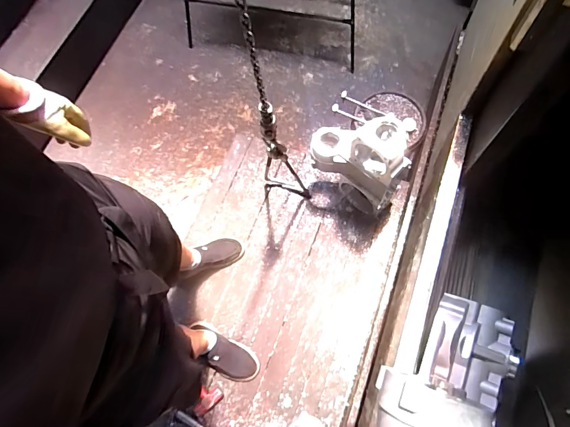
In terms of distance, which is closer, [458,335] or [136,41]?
[458,335]

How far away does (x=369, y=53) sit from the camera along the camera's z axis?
1.95 m

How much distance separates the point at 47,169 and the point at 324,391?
115.8 centimetres

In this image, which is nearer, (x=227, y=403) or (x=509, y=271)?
(x=509, y=271)

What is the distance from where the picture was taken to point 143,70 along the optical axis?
79.67 inches

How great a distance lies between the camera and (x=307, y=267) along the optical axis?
137.3 centimetres

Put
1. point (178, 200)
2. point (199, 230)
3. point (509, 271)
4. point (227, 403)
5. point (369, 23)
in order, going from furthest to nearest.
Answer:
point (369, 23) > point (178, 200) > point (199, 230) > point (227, 403) > point (509, 271)

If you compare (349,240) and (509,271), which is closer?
(509,271)

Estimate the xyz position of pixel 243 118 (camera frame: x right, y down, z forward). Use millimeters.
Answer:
(-207, -492, 1894)

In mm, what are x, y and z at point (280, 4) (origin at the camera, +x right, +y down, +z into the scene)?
(-21, -1216, 2105)

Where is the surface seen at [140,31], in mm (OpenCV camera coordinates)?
(-789, -1006, 2070)

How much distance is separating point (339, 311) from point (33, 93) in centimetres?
108.3

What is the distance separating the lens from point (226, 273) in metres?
1.41

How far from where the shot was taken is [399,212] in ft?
4.59

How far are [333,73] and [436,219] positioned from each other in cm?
127.0

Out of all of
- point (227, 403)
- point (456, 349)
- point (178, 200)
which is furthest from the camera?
point (178, 200)

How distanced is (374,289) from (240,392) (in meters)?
0.60

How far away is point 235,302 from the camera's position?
1355 millimetres

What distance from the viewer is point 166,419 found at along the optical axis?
125.0 centimetres

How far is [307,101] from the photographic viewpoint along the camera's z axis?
6.226 feet

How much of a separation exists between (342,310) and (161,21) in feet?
6.11

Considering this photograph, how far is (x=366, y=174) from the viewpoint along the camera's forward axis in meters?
1.16

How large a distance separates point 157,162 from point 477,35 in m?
1.59
